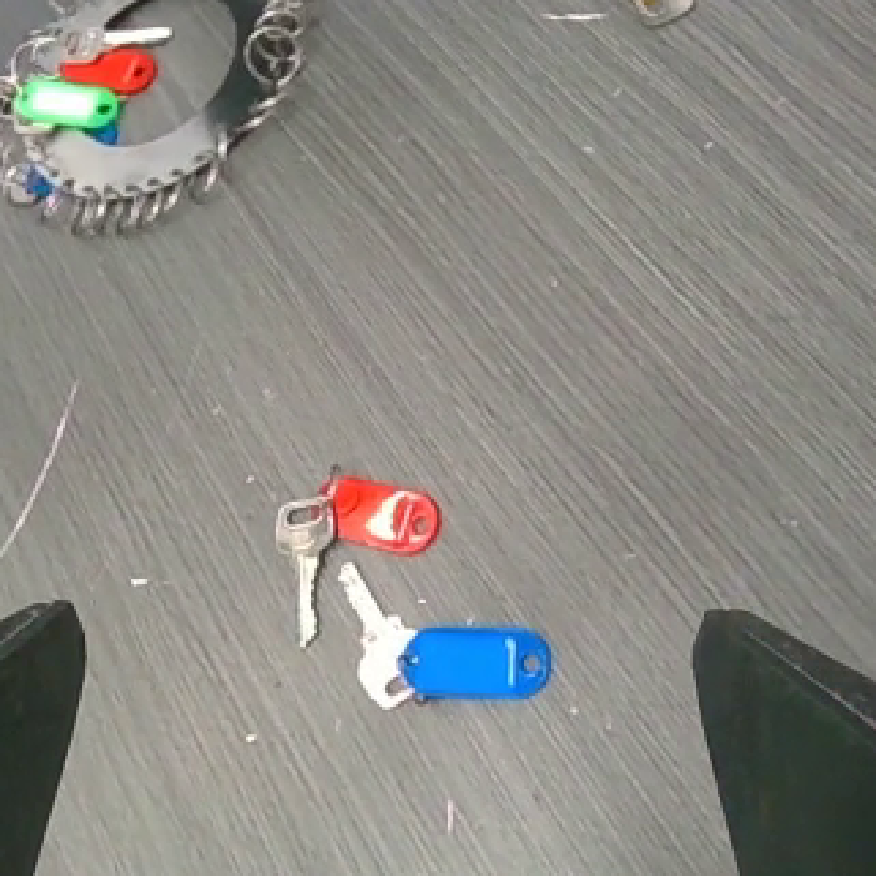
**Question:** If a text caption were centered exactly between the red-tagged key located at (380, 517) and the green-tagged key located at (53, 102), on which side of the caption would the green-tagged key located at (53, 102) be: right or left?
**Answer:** Left.

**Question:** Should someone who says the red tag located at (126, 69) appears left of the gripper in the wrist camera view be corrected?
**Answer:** No.

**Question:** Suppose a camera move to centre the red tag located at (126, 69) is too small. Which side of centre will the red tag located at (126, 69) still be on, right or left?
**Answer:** Left.

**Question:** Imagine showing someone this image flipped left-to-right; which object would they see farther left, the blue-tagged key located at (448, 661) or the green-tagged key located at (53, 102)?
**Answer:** The blue-tagged key.

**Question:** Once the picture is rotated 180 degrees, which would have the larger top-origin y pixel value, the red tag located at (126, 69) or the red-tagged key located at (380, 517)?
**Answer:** The red tag.

